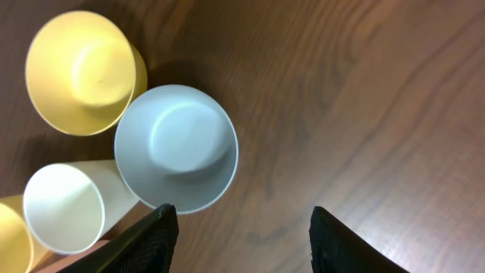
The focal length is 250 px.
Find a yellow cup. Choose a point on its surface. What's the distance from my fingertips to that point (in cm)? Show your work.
Where the fingertips would meet: at (239, 225), depth ≈ 9.5 cm
Yellow cup: at (86, 69), depth ≈ 28.3 cm
Ahead = object depth - fingertip depth = 28.3 - 9.5 = 18.8 cm
Right of the fingertips ≈ -17.8 cm
Down from the fingertips ≈ -11.1 cm
Straight-line distance = √(ahead² + right² + down²) = √(18.8² + (-17.8)² + (-11.1)²) = 28.2 cm
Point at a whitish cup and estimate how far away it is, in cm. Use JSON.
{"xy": [78, 197], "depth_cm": 25.7}
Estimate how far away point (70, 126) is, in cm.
25.2
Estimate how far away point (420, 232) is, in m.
0.244
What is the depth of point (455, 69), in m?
0.228
